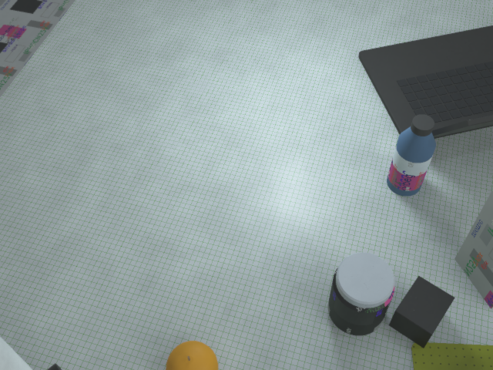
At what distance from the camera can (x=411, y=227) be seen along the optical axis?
0.86 metres

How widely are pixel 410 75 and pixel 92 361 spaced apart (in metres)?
0.72

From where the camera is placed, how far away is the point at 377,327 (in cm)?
75.8

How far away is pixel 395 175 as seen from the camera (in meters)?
0.87

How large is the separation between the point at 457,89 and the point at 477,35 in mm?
159

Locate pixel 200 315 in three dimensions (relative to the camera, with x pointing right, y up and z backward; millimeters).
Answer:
(-64, -181, -786)

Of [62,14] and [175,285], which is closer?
[175,285]

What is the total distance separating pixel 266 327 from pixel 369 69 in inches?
20.73

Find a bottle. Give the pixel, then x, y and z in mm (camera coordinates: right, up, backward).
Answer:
(412, 156), at (238, 40, -814)

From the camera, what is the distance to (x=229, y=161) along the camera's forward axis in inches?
37.16

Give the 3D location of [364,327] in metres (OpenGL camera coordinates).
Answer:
(0.153, -0.184, -0.732)

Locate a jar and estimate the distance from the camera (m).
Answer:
(360, 294), 0.687 m

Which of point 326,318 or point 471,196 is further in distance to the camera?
point 471,196

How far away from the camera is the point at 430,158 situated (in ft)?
2.71

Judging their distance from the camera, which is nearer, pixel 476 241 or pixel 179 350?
pixel 179 350

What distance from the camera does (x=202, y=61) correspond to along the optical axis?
1090 mm

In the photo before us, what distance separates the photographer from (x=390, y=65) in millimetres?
1048

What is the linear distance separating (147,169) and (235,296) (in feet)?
0.90

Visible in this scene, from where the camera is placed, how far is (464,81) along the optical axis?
40.00 inches
